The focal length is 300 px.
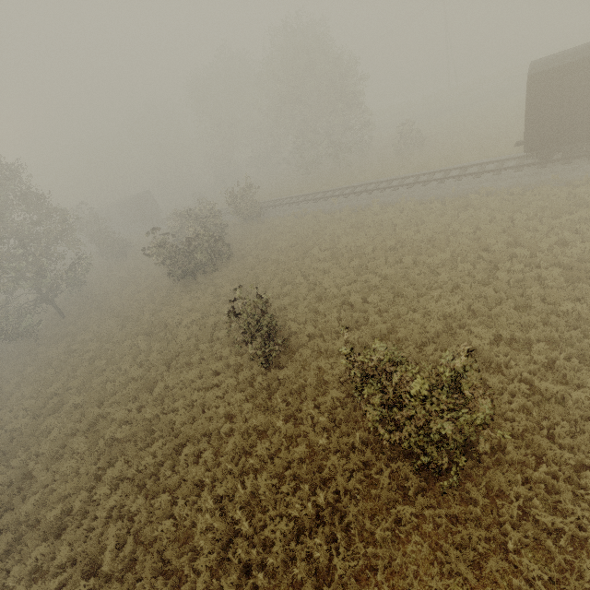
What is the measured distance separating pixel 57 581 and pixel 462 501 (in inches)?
444

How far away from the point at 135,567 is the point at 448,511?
28.0 feet

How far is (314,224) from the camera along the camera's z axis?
76.1ft

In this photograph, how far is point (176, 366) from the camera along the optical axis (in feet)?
48.6

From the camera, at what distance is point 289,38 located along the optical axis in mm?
30047

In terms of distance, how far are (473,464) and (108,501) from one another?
1122 centimetres

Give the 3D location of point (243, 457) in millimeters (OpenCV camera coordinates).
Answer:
(-1633, 5192, 9414)

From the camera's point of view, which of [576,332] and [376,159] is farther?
[376,159]

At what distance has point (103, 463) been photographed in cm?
1105

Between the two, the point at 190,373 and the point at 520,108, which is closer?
the point at 190,373

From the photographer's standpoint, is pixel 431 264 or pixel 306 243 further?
pixel 306 243

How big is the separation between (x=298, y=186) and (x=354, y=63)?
12.6 meters

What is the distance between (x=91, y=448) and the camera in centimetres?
1216

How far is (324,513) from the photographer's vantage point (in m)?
7.41

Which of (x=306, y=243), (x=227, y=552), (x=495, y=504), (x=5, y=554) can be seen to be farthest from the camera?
(x=306, y=243)

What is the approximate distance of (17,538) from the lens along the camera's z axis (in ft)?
33.2

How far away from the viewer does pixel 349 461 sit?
814cm

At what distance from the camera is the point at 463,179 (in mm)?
19000

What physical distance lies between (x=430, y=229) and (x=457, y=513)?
1352 centimetres

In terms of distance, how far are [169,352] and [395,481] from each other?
12272 mm

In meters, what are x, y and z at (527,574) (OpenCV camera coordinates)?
(4.42, 5.32, 5.61)

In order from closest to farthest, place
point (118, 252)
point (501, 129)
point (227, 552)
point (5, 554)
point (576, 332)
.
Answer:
point (227, 552) < point (576, 332) < point (5, 554) < point (501, 129) < point (118, 252)
